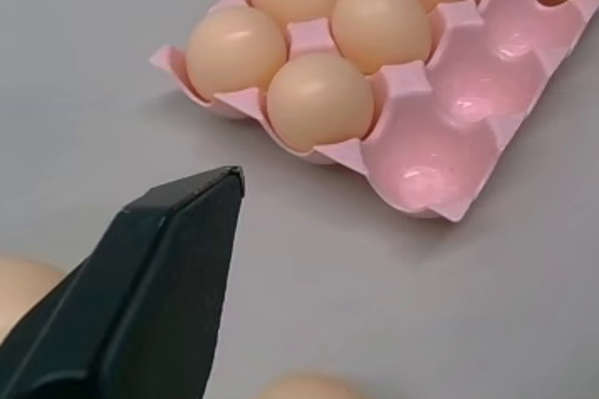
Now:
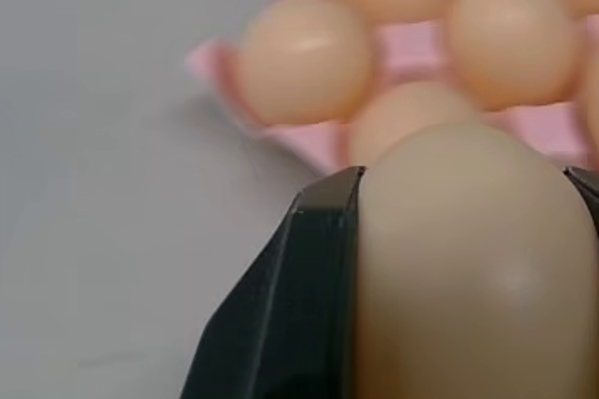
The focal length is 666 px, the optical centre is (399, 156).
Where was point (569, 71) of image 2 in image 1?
[425, 43]
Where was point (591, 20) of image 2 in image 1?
[438, 8]
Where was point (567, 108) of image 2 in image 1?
[422, 67]
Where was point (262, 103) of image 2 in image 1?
[204, 79]
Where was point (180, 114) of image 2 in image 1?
[148, 104]
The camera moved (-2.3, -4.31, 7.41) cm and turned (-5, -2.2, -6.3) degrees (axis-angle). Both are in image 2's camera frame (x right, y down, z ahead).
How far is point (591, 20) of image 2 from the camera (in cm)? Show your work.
In image 1: (438, 8)
Lens distortion: small
Corrected for the turn = (438, 8) rotated by (5, 2.2, 6.3) degrees = (485, -48)
Parallax in x = 485 - 591 = -106 px
Pixels from centre = 485 - 399 = 86 px
Depth = (focal length * move right - pixels from centre * move ahead) / parallax = (666 * (-2.3) - 86 * 7.41) / (-106) = (-1531.8 - 637.26) / (-106) = -2169.06 / (-106) = 20.5 cm
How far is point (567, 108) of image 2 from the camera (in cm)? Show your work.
In image 1: (422, 67)
Lens distortion: small
Corrected for the turn = (422, 67) rotated by (5, 2.2, 6.3) degrees = (461, 11)
Parallax in x = 461 - 567 = -106 px
Pixels from centre = 461 - 399 = 62 px
Depth = (focal length * move right - pixels from centre * move ahead) / parallax = (666 * (-2.3) - 62 * 7.41) / (-106) = (-1531.8 - 459.42) / (-106) = -1991.22 / (-106) = 18.8 cm
